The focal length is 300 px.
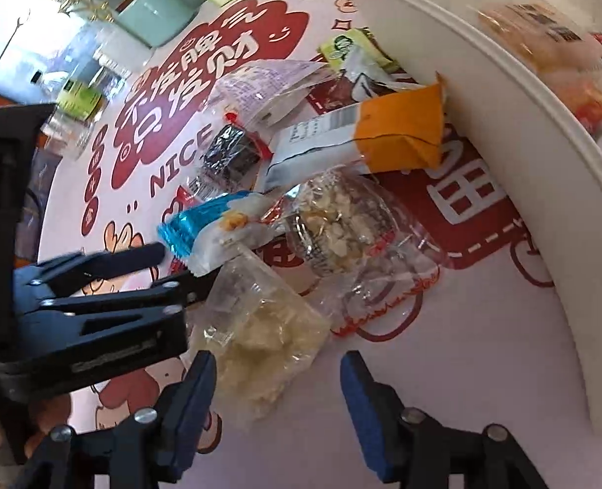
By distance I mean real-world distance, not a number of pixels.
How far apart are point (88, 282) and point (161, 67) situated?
41.8cm

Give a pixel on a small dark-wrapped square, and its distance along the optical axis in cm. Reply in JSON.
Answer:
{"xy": [230, 149], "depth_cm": 20.7}

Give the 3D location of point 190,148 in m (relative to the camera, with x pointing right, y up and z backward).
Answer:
(-0.104, 0.095, -0.267)

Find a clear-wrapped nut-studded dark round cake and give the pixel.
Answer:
[341,226]

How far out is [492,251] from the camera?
12.8 centimetres

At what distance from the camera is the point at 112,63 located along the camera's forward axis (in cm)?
44.2

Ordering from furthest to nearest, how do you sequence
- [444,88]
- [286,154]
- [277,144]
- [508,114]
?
[277,144] → [286,154] → [444,88] → [508,114]

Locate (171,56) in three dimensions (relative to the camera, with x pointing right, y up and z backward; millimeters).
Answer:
(-207, 324, -402)

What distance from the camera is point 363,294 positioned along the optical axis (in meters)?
0.152

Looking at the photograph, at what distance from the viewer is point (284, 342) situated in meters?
0.140

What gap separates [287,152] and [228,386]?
13.9 cm

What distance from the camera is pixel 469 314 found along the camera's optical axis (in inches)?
4.91

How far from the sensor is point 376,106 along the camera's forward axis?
0.444 ft

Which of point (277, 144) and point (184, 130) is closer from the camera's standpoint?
point (277, 144)

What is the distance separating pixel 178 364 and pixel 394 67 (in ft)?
0.867

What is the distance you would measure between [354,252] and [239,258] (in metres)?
0.058

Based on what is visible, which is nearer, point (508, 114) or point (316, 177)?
point (508, 114)

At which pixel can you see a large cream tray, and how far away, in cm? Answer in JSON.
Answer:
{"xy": [499, 147], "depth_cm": 10.8}

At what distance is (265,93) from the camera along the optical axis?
186 millimetres

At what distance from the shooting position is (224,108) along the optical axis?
26.3cm
